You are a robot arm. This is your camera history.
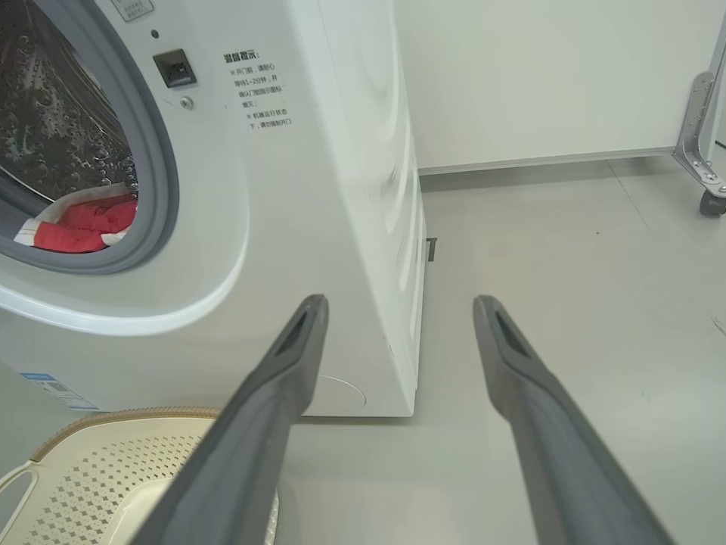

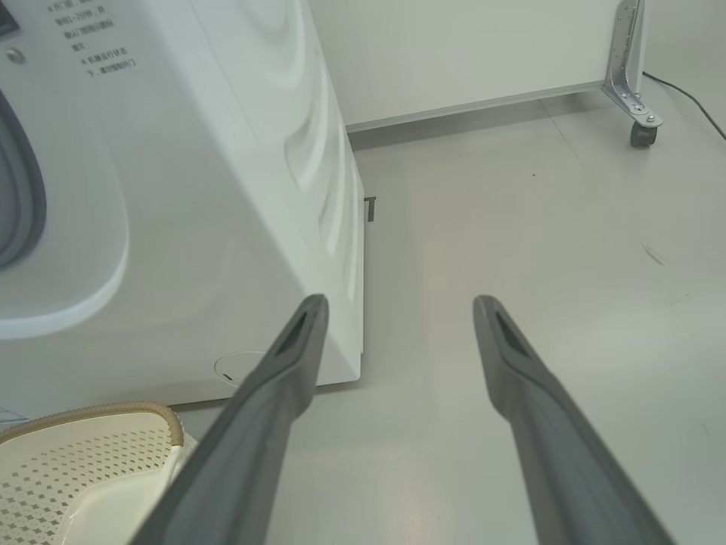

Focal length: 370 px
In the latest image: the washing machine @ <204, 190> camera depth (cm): 25.9
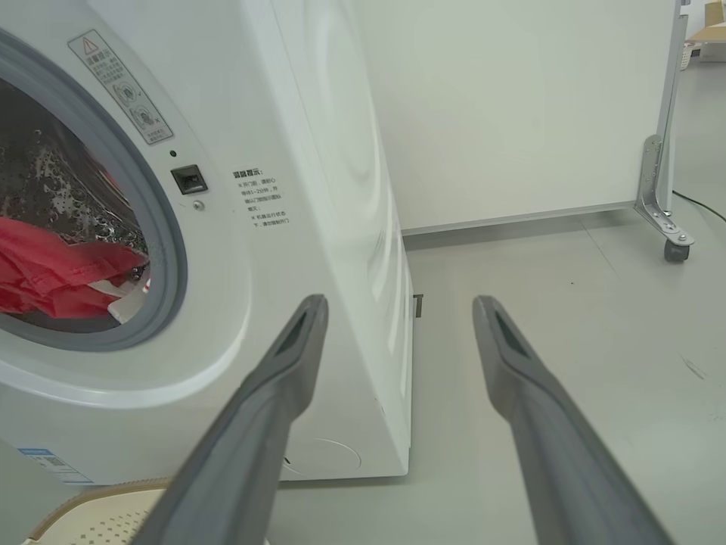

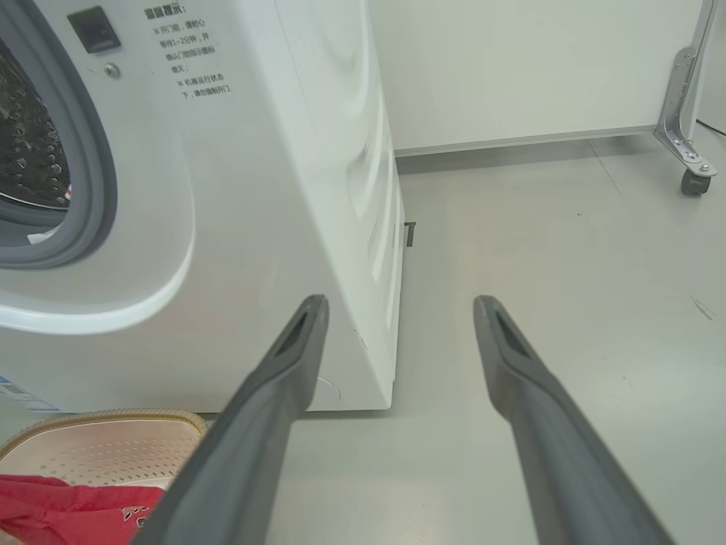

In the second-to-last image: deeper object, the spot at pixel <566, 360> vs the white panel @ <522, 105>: white panel @ <522, 105>
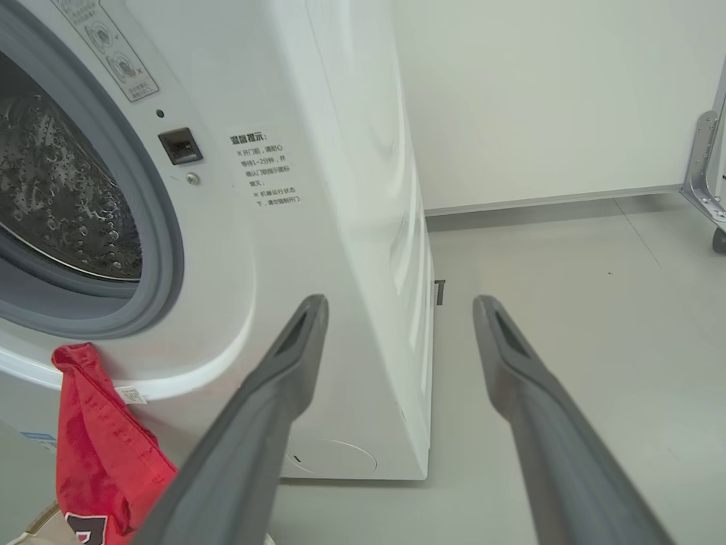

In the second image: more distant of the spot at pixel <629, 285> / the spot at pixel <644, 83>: spot at pixel <644, 83>
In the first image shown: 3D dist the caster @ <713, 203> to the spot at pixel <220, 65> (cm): 83.9
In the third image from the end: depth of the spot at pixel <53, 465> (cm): 53.7
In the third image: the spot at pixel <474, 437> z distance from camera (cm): 52.1
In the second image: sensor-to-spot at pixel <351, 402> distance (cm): 48.2
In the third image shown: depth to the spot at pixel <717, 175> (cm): 97.9
